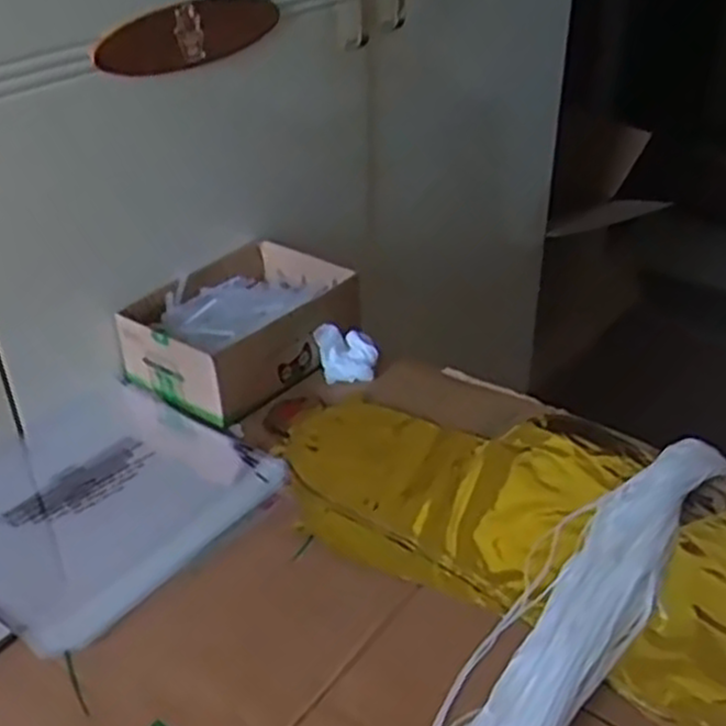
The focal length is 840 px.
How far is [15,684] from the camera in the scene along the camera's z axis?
1.590ft

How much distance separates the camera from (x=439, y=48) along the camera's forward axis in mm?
1435

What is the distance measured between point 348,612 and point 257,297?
345 mm

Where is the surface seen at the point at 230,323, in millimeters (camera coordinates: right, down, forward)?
(-115, -34, 721)

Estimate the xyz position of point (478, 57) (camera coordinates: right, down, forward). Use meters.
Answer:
(0.191, -0.507, 1.385)

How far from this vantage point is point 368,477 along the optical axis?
2.082 feet

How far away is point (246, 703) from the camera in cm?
47.5

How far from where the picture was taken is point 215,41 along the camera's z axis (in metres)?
0.71

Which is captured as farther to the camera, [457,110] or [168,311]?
[457,110]

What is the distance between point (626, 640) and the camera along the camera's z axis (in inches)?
19.75

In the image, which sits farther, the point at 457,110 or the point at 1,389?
the point at 457,110

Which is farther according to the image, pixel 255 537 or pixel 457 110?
pixel 457 110

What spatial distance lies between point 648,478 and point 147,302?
439 mm

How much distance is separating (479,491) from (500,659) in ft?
0.41

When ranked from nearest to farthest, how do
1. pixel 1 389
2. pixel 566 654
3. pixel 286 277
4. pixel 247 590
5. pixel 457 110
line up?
pixel 566 654
pixel 247 590
pixel 1 389
pixel 286 277
pixel 457 110

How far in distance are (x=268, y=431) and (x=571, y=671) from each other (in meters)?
0.31

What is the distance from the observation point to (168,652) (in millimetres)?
500

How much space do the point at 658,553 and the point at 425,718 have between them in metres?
0.19

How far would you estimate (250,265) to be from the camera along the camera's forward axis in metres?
0.84

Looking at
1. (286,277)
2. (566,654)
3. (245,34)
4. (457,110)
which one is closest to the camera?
(566,654)

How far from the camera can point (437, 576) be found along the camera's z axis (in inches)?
21.74

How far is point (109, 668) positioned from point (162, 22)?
0.48 metres

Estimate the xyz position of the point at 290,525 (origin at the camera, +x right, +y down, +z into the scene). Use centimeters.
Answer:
(-5.1, 11.4, 58.6)
